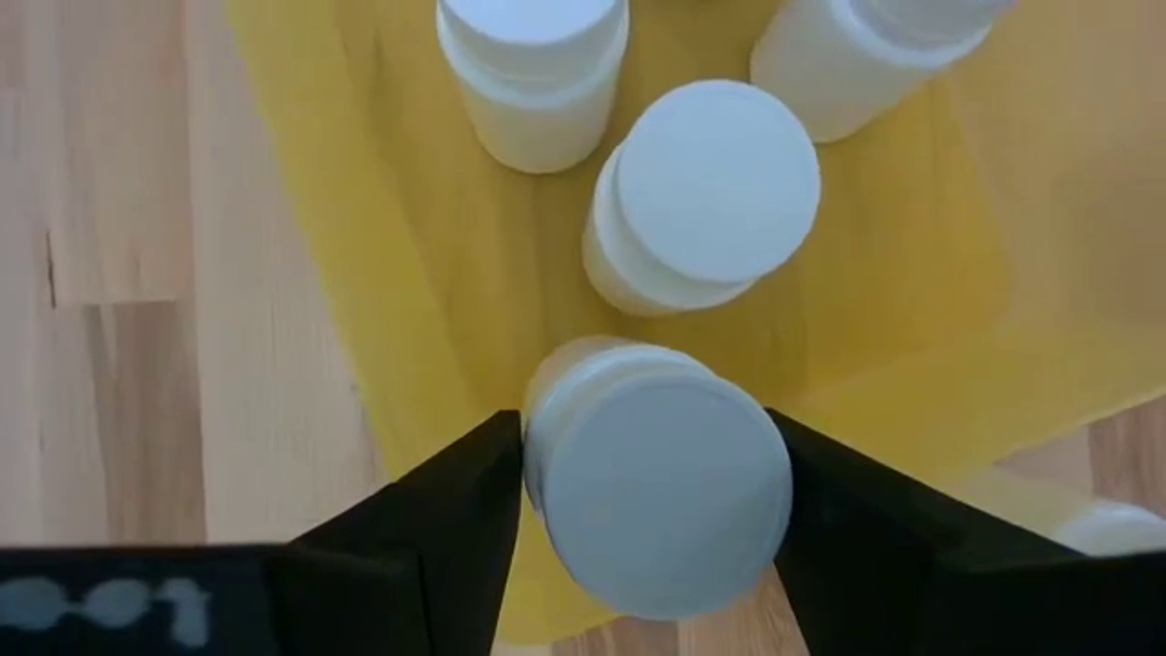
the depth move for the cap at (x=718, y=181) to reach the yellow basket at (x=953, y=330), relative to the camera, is farther
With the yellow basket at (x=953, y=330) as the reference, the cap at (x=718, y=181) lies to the left in the picture.
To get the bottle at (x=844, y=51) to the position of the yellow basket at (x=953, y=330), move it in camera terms 5.5 centimetres right, 6.2 centimetres down and 4.9 centimetres forward.
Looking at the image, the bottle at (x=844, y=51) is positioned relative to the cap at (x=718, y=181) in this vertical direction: up.
